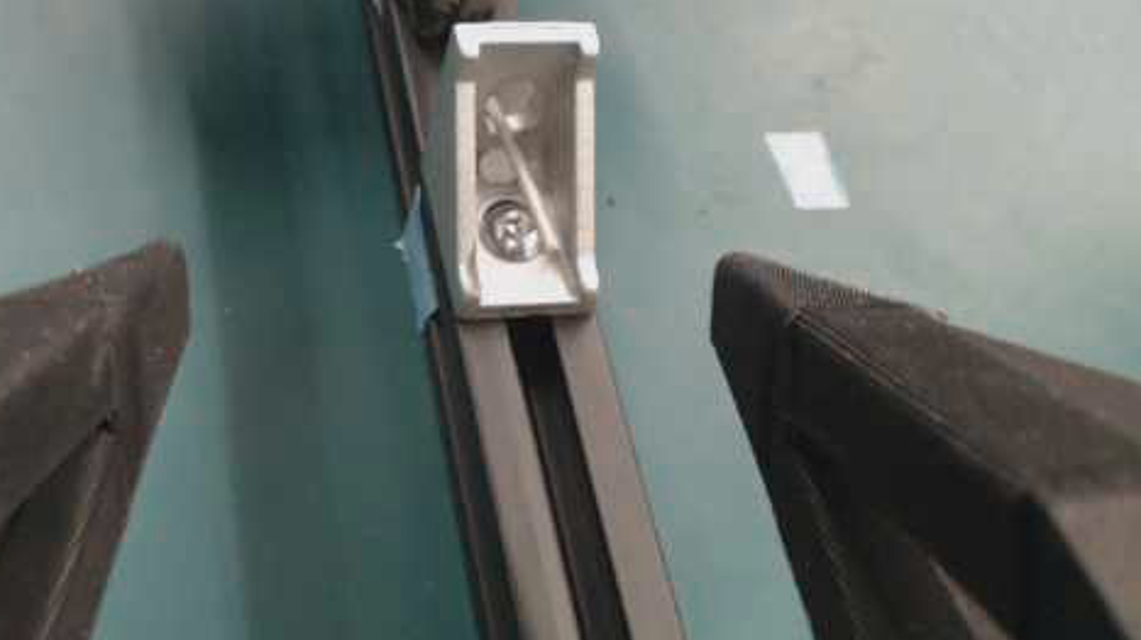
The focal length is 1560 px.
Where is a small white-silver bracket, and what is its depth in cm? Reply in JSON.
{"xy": [514, 138], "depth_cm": 20.8}
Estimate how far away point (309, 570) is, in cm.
21.7
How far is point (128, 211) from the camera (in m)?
0.252
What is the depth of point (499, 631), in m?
0.187
